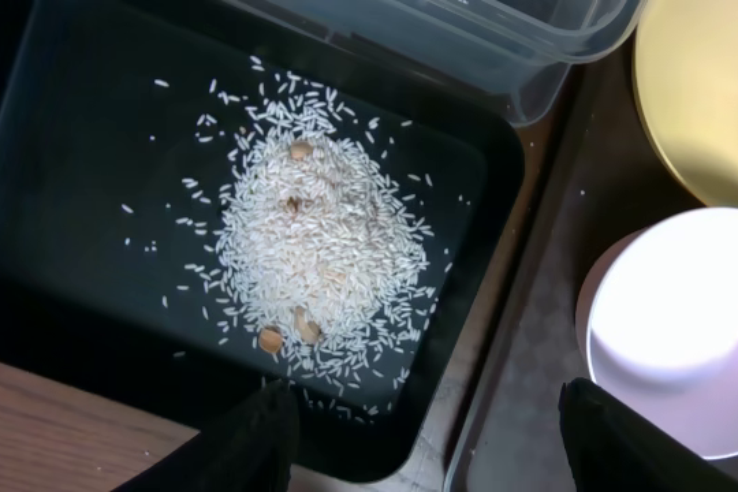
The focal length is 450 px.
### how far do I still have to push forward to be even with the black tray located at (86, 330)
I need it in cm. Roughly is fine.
About 12cm.

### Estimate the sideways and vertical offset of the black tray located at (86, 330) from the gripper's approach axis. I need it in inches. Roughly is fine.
Left by 7in, down by 3in.

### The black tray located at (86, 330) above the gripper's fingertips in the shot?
Yes.

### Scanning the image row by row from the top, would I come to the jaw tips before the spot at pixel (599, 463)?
Yes.

